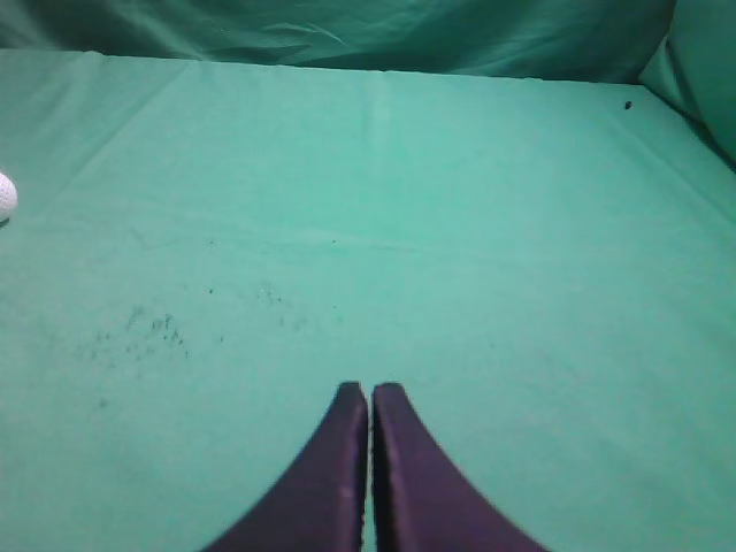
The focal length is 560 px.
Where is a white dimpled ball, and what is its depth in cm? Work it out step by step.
Position in the image: (8, 196)
Opposite edges: (8, 178), (8, 217)
Apparent size = 217 - 178 = 39 px
Actual size ≈ 2.7 cm
Distance from the camera = focal length × actual size / apparent size = 560 × 2.7 / 39 = 38.8 cm
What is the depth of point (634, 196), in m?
0.46
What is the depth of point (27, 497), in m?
0.25
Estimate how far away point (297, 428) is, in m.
0.28
